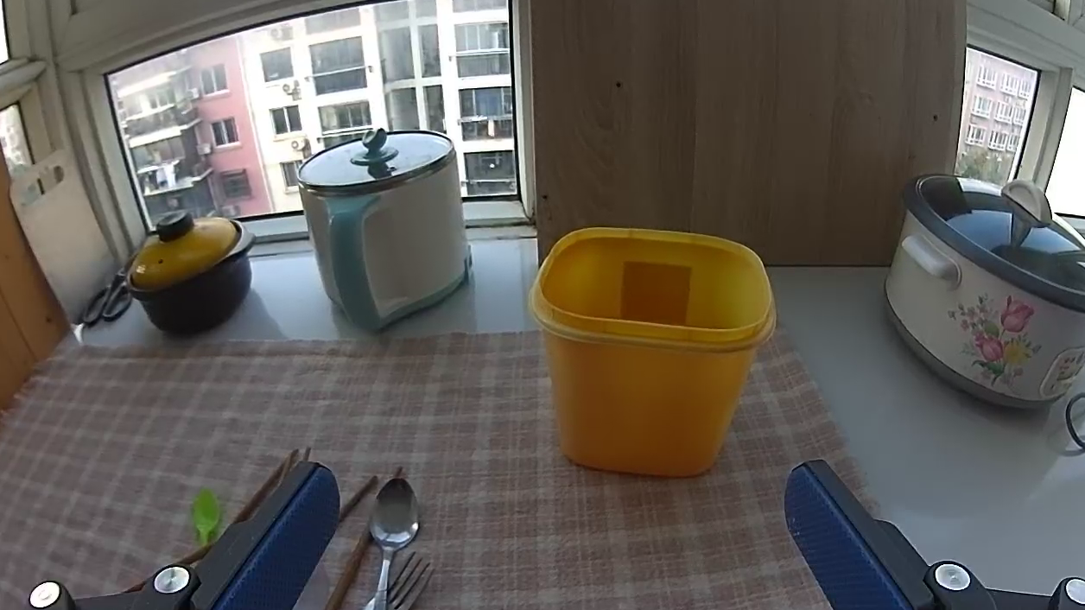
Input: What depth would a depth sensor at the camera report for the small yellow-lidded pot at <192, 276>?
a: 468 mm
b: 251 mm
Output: a
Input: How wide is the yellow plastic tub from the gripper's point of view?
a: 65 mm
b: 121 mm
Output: b
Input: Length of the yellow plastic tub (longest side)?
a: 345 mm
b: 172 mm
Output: b
